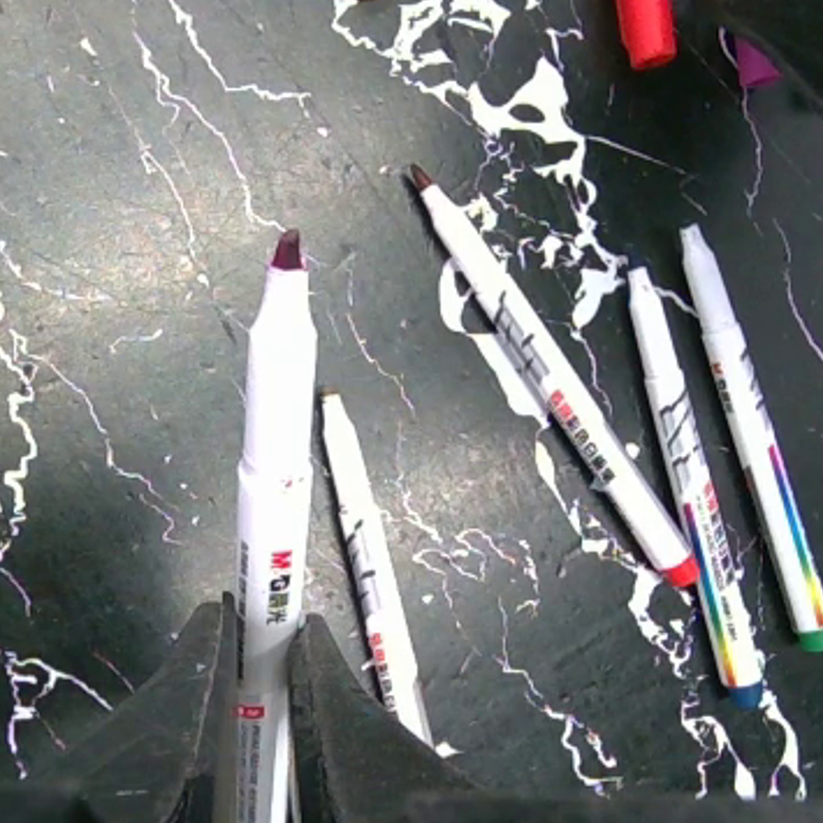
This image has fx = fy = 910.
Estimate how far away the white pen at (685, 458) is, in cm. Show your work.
Actual size: about 12.9 cm
Endpoints: (636, 267), (749, 707)
Apparent size = sqrt((749 - 636)^2 + (707 - 267)^2) = 454 px
Depth = focal length * actual size / apparent size = 910 * 12.9 / 454 = 25.9 cm
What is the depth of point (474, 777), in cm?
25.1
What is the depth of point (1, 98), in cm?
20.8
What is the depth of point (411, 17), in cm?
22.7
